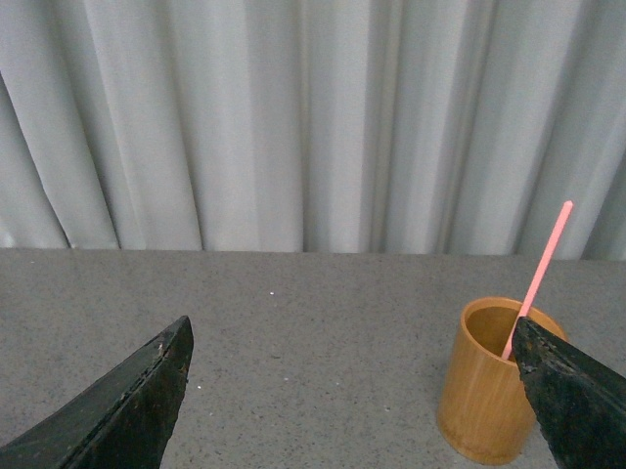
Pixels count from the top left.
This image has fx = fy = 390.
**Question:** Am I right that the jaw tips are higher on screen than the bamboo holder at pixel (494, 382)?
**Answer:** yes

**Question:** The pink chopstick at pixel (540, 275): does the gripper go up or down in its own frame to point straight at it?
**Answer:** down

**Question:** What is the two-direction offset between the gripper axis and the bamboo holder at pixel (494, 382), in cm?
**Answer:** right 13.2 centimeters, down 17.7 centimeters

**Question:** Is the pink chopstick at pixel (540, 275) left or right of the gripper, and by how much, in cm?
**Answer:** right 18.5 centimeters

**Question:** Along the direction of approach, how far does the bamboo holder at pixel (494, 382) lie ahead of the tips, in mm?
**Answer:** about 129 millimeters

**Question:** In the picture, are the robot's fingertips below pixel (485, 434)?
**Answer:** no

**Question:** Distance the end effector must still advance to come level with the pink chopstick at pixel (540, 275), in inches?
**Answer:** about 7.7 inches

